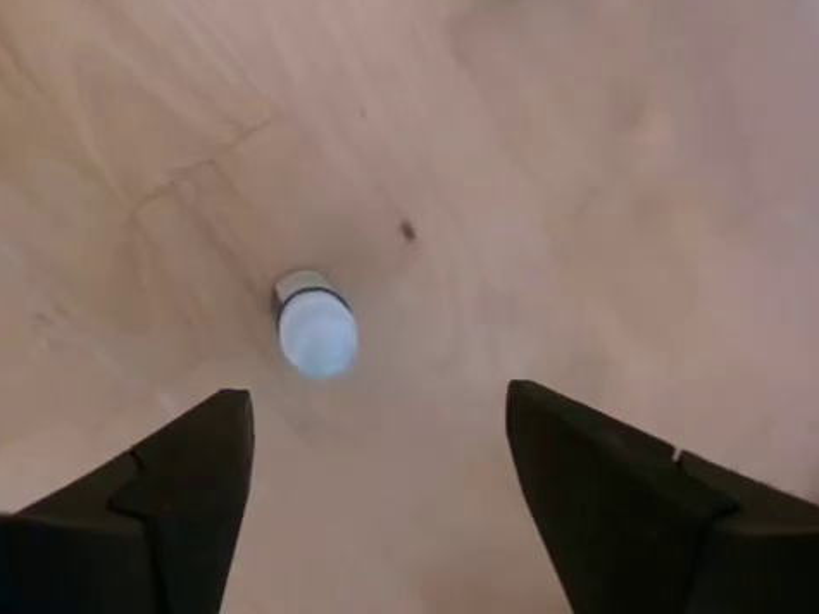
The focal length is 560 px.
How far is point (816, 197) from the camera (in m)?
0.170
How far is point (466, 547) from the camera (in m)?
0.185
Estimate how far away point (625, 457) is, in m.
0.072
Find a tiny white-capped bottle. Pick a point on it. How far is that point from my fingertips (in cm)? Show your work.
Where the fingertips would meet: at (382, 400), depth ≈ 10.9 cm
Tiny white-capped bottle: at (316, 325), depth ≈ 11.8 cm
Ahead = object depth - fingertip depth = 11.8 - 10.9 = 0.9 cm
Right of the fingertips ≈ -1.3 cm
Down from the fingertips ≈ -1.4 cm
Total distance = √(ahead² + right² + down²) = √(0.9² + (-1.3)² + (-1.4)²) = 2.1 cm
